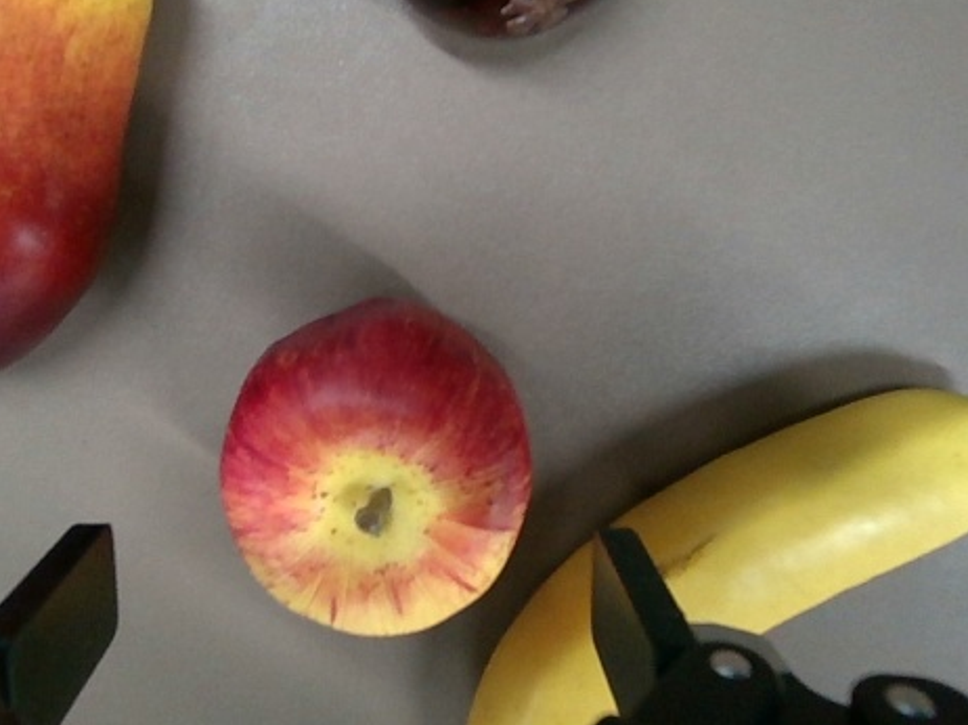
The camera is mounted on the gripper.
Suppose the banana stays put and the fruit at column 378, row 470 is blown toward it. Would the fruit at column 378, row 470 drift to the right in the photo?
yes
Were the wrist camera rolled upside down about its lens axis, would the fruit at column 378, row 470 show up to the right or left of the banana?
right
